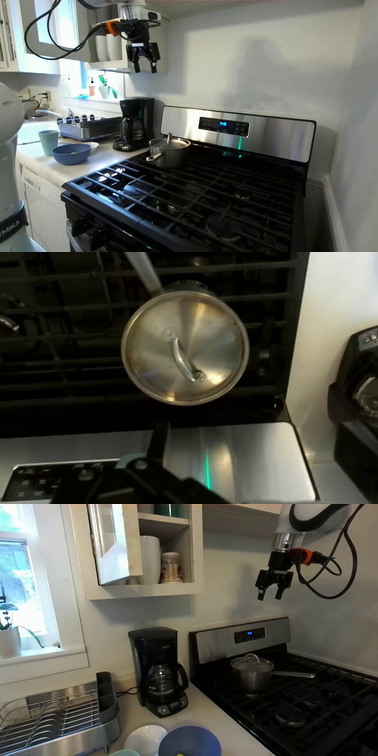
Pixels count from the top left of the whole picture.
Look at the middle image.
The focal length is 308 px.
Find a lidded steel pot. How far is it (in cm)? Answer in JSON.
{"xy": [210, 341], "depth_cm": 46.1}
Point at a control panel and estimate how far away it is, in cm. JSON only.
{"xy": [36, 481], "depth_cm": 51.7}
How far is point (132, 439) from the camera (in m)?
0.563
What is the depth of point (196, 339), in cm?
45.6
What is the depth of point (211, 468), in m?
0.522
